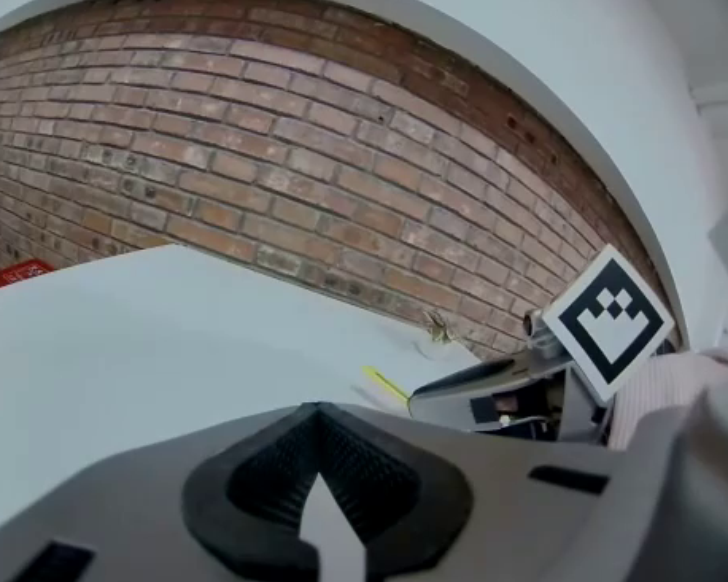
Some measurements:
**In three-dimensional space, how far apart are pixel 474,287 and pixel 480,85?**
It comes to 548 millimetres.

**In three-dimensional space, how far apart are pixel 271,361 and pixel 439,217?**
It comes to 511 millimetres.

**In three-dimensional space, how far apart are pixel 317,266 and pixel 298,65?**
It comes to 485 millimetres.

